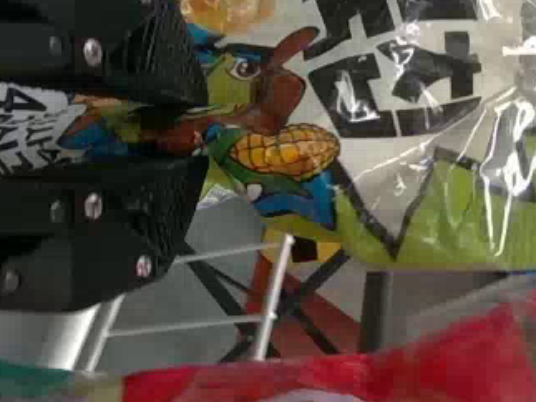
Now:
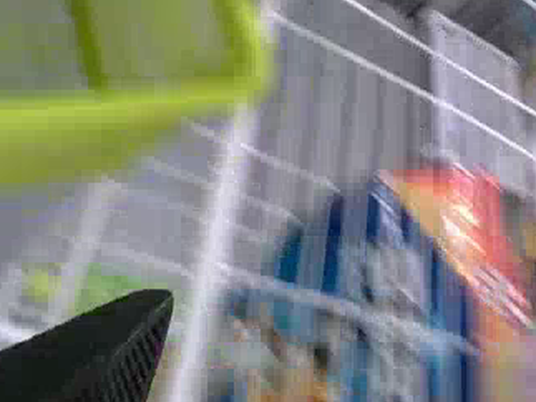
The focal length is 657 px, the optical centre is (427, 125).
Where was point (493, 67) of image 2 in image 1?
hidden
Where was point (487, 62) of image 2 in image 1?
hidden
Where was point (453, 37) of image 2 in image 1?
hidden
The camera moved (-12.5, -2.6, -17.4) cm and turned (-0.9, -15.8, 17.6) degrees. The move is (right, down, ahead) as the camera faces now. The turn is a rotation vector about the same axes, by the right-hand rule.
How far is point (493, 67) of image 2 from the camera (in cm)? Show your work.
Match in image 1: hidden, so can't triangulate
Depth by eye ≈ 216.8 cm
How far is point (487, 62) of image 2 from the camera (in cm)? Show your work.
Match in image 1: hidden, so can't triangulate
Depth by eye ≈ 215.0 cm
